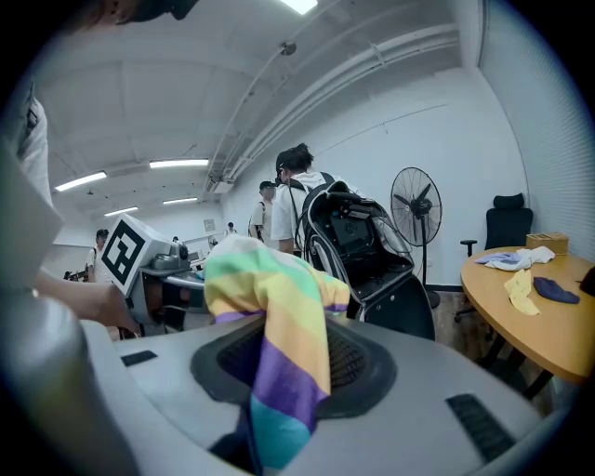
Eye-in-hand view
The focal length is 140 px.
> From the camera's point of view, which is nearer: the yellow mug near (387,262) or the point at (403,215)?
Can't see any yellow mug.
